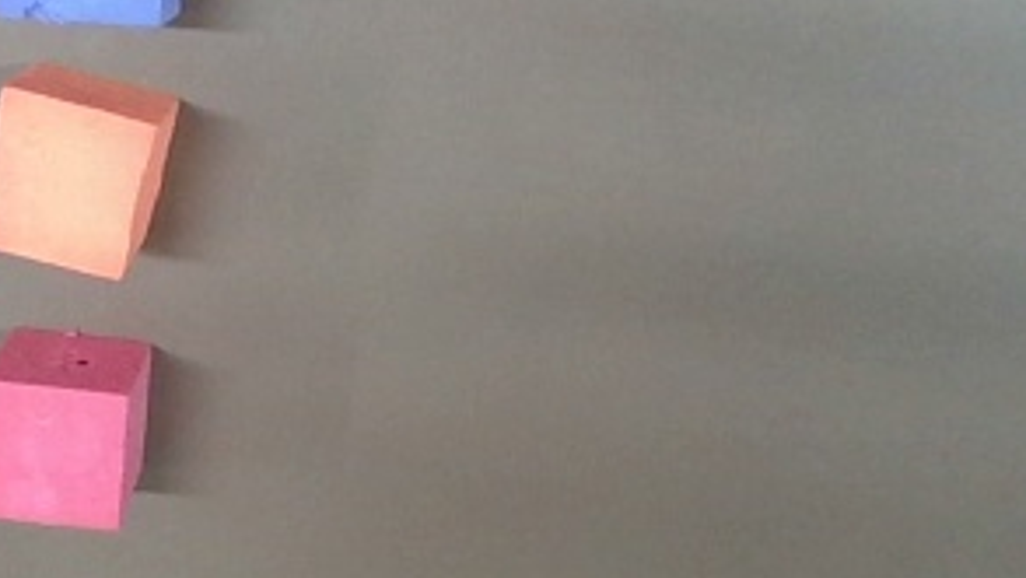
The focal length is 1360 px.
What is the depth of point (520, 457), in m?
0.604
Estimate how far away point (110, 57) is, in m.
0.556
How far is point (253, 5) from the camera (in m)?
0.553
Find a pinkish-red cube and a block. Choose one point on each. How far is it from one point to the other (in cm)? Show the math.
Pinkish-red cube: at (61, 404), depth ≈ 52.9 cm
Block: at (75, 155), depth ≈ 50.8 cm
Difference across the image ≈ 9.7 cm
Depth difference = 52.9 − 50.8 = 2.1 cm
Distance = √(difference across the image² + depth difference²) = √(9.7² + 2.1²) = 9.9 cm
